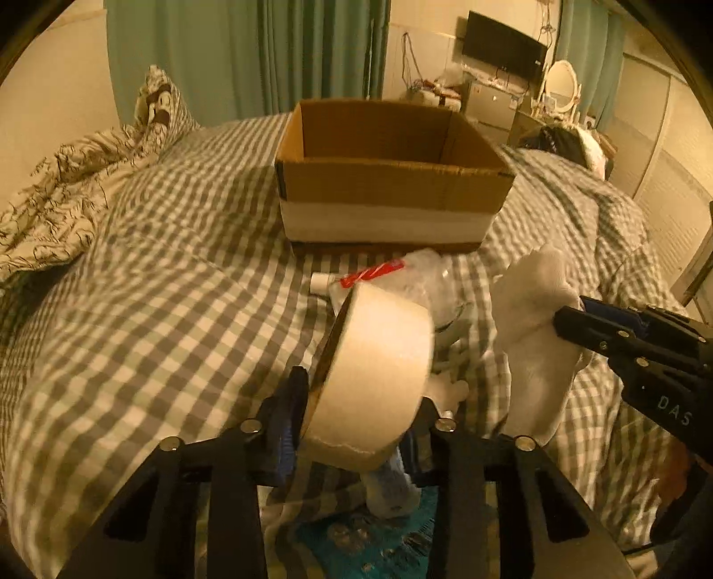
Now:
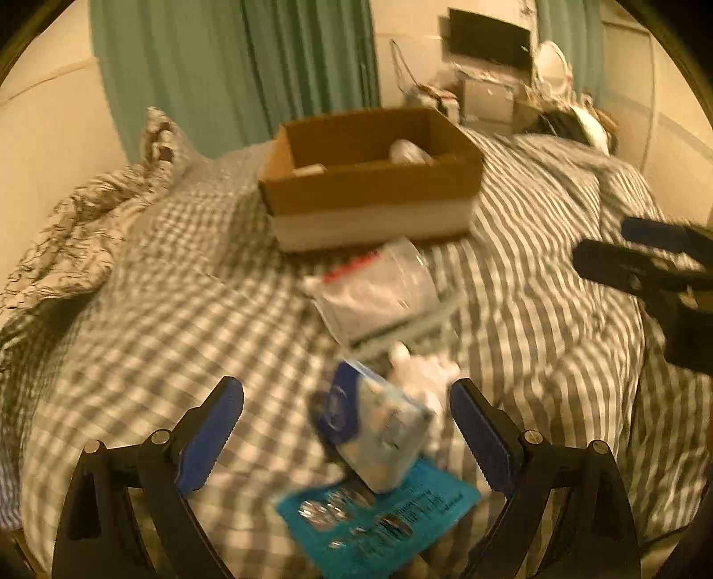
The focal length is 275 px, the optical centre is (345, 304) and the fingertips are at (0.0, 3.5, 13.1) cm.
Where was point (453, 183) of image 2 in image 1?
[478, 196]
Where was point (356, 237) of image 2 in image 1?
[369, 235]
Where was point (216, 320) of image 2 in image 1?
[215, 317]
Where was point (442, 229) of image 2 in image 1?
[457, 240]
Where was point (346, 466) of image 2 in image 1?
[364, 487]
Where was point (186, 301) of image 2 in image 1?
[181, 291]
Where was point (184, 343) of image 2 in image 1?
[179, 345]
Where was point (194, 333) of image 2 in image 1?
[190, 333]
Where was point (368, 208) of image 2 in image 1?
[386, 207]
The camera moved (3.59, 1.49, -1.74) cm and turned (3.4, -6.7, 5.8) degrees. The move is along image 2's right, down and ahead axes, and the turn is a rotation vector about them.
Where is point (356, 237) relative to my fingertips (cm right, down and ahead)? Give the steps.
In image 1: (369, 235)
Lens distortion: small
Without the rotation = (369, 235) rotated by (-3.4, 6.7, -5.8) degrees = (395, 247)
Parallax in x = 395 - 356 = 39 px
Pixels from centre = 395 - 345 = 50 px
Depth = (focal length * move right - pixels from centre * move ahead) / parallax = (275 * 3.59 - 50 * (-1.74)) / 39 = (987.25 - (-87)) / 39 = 1074.25 / 39 = 27.5 cm
Right of the camera: about 1.1 cm
Down from the camera: about -6.9 cm
Offset = (right, down, depth) - fingertips = (1.1, -6.9, 27.5) - (0.0, 3.5, 13.1) = (1.1, -10.4, 14.4) cm
Between the fingers? no
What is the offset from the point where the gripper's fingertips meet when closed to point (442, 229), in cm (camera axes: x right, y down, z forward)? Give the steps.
In image 1: (457, 240)
Lens distortion: small
Without the rotation = (457, 240) rotated by (-3.4, 6.7, -5.8) degrees = (488, 241)
Parallax in x = 488 - 442 = 46 px
Pixels from centre = 488 - 345 = 143 px
Depth = (focal length * move right - pixels from centre * move ahead) / parallax = (275 * 3.59 - 143 * (-1.74)) / 46 = (987.25 - (-248.82)) / 46 = 1236.07 / 46 = 26.9 cm
Right of the camera: about 10.2 cm
Down from the camera: about -8.0 cm
Offset = (right, down, depth) - fingertips = (10.2, -8.0, 26.9) - (0.0, 3.5, 13.1) = (10.2, -11.5, 13.8) cm
Between the fingers? no
